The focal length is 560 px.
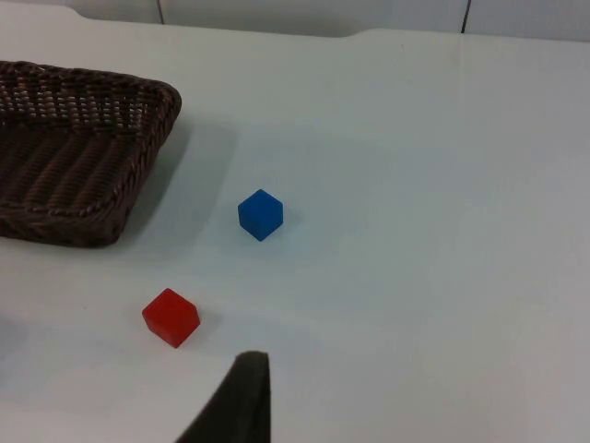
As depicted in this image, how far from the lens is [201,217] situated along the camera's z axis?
0.53 m

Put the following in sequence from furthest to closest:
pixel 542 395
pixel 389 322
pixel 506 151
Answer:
1. pixel 506 151
2. pixel 389 322
3. pixel 542 395

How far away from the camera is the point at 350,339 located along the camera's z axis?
0.44 metres

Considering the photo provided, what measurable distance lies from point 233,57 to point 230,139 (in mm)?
156

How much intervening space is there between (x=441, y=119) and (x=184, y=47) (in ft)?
1.10

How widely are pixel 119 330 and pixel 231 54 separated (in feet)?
1.31

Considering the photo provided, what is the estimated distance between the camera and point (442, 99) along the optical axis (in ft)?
2.10

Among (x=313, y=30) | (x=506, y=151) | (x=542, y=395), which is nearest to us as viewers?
(x=542, y=395)

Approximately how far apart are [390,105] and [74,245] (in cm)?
36.5

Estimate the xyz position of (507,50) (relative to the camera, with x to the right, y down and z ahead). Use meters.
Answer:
(0.264, -0.232, 0.701)

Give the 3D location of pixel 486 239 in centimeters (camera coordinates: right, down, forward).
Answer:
(17.2, 0.2, 50.5)

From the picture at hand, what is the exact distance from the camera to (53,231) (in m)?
0.47

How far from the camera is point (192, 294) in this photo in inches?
18.58

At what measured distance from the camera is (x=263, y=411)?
96mm

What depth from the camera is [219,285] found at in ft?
1.56

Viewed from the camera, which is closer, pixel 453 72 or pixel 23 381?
pixel 23 381

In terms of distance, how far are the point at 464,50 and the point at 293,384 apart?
49.2 centimetres

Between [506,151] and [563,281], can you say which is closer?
[563,281]

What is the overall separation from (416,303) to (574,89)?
363mm

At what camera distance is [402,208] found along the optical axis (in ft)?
1.75

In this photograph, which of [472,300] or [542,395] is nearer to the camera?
[542,395]

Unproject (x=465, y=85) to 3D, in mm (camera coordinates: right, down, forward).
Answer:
(198, -176, 656)

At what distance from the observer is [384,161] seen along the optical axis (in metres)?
0.57
